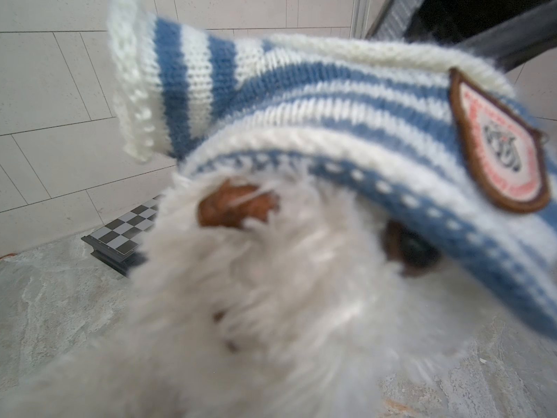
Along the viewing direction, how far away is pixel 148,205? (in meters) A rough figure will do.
around 0.51 m
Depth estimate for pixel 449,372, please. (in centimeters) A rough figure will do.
around 27 cm
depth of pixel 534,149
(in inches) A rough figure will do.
around 3 in
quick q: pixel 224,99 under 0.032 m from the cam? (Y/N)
N
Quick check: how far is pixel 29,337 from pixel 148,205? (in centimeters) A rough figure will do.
around 27 cm
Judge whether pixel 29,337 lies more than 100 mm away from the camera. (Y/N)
Y
